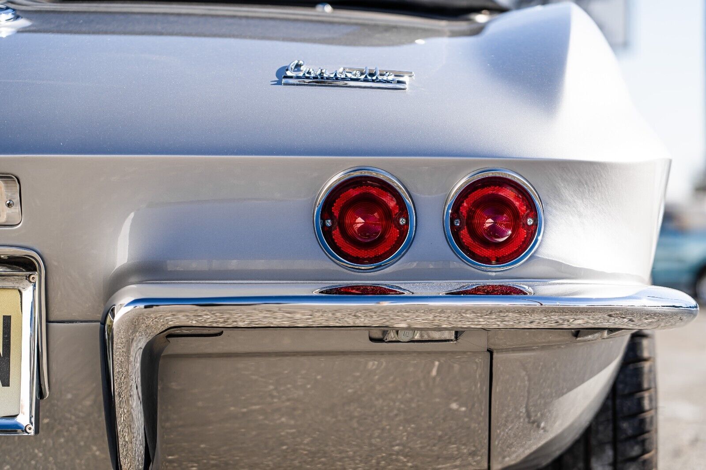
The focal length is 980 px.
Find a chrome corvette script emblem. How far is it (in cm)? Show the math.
Pixel: (346, 77)
Opposite edges: (285, 75), (412, 77)
Span in pixels = √((412 − 285)² + (77 − 75)²) = 127 px
Physical span ≈ 17.0 cm
Depth = focal length × physical span ÷ span in pixels = 980 × 17.0 ÷ 127 = 131.2 cm
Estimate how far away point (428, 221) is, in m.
1.231
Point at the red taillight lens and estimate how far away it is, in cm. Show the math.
Pixel: (493, 219)
Opposite edges: (473, 263), (513, 174)
Span in pixels = √((513 − 473)² + (263 − 174)²) = 98 px
Physical span ≈ 12.4 cm
Depth = focal length × physical span ÷ span in pixels = 980 × 12.4 ÷ 98 = 124.0 cm
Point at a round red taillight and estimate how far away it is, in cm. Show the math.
Pixel: (364, 218)
Opposite edges: (346, 171), (383, 266)
Span in pixels = √((383 − 346)² + (266 − 171)²) = 102 px
Physical span ≈ 12.7 cm
Depth = focal length × physical span ÷ span in pixels = 980 × 12.7 ÷ 102 = 122.0 cm
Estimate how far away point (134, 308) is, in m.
1.153
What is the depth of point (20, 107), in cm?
124.0
